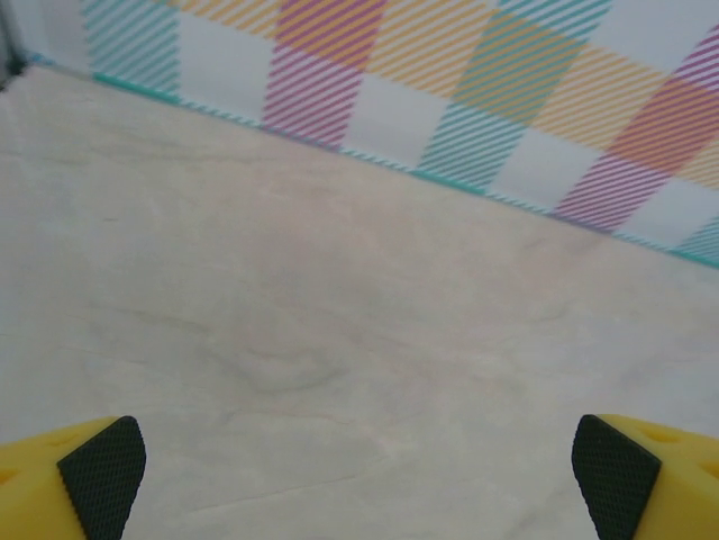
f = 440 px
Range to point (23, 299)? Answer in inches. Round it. 11 in
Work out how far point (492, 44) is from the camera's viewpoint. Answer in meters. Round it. 0.39 m
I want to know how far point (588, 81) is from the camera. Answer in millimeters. 405 mm
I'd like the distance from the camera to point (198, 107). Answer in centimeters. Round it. 44 cm
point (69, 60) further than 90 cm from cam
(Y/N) N
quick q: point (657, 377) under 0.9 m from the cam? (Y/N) Y
